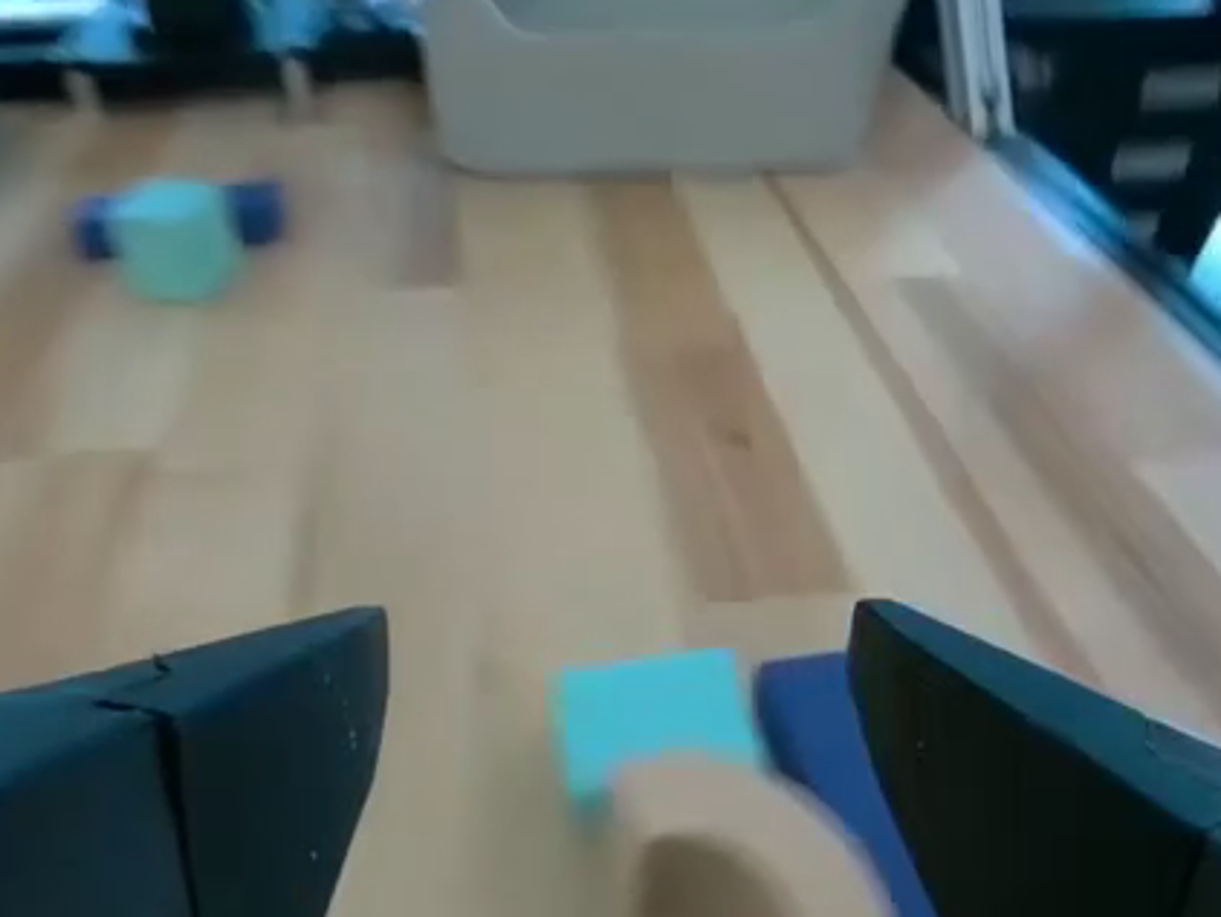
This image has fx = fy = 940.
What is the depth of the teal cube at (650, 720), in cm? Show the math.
Physical size: about 3.6 cm
Opposite edges: (560, 744), (745, 696)
Size in the image = sqrt((745 - 560)^2 + (744 - 696)^2) = 191 px
Distance from the camera = focal length * physical size / size in the image = 940 * 3.6 / 191 = 17.7 cm
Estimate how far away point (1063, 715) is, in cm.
7.4
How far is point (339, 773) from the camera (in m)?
0.090
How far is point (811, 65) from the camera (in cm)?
35.9
